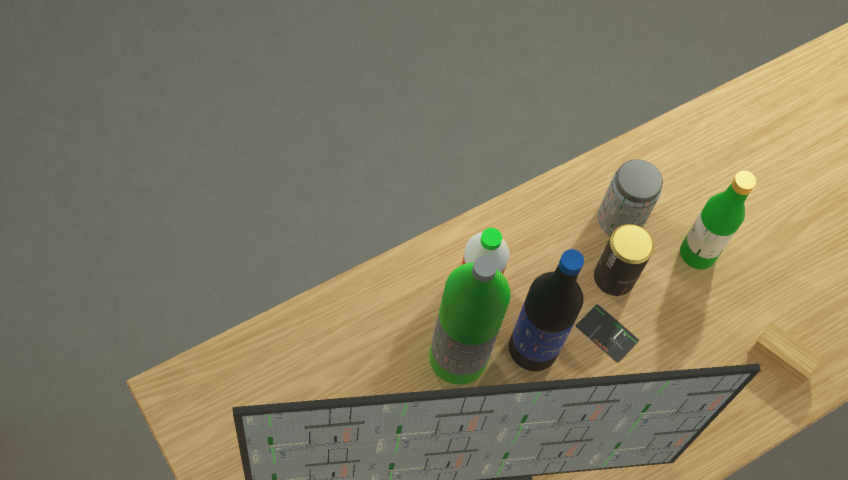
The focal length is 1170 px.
What is the Euclidean distance between the can at [623, 259] and the jar at [630, 195]? Use meters. Roughly is fine. Leave out the unit. -> 0.1
Please estimate how far the bottle at [717, 223] lies from the card at [607, 333]. Use meters. Roughly is fine. Leave out the unit. -> 0.2
What's the z-distance of the card at [607, 333] from the camera? Use meters. Roughly is fine. Leave out the unit. -> 1.8
how far away is the can at [623, 259] from the camera in this shot
Use meters. Roughly is fine. Leave out the unit. -> 1.7
The jar at [630, 195] — depth? Use meters. Roughly is fine. Leave out the unit. -> 1.8
